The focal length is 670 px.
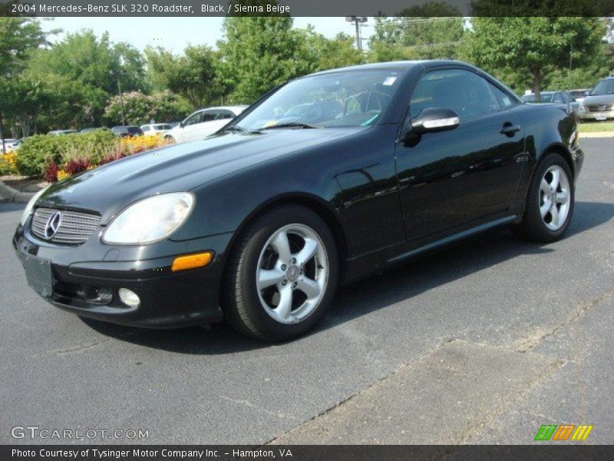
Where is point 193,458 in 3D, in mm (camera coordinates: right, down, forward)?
(-420, 845, 2494)

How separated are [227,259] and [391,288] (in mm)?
1500

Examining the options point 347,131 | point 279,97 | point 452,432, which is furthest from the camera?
point 279,97

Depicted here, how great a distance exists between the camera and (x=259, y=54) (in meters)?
28.2

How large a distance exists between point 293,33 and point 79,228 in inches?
1034

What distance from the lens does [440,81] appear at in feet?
15.5

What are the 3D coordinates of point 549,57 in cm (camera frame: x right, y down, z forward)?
(1040, -741, 2875)

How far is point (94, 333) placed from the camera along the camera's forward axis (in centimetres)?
387

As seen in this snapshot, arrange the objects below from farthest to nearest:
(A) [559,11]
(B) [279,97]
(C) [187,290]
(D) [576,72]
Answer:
1. (D) [576,72]
2. (A) [559,11]
3. (B) [279,97]
4. (C) [187,290]

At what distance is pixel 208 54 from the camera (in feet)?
139

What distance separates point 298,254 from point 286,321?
14.1 inches

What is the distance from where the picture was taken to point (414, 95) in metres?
4.42

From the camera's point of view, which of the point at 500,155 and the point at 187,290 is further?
the point at 500,155

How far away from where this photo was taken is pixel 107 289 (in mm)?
3285

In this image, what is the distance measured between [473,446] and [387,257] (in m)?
1.69

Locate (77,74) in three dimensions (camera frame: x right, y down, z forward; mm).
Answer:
(-25004, -17046, 73312)

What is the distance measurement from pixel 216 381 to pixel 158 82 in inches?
1703

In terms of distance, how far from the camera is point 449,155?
4.33m

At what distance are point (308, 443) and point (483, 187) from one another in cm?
265

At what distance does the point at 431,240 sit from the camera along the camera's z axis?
430 cm

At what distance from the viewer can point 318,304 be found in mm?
3662

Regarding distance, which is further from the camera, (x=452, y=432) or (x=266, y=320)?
(x=266, y=320)

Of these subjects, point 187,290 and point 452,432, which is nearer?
point 452,432
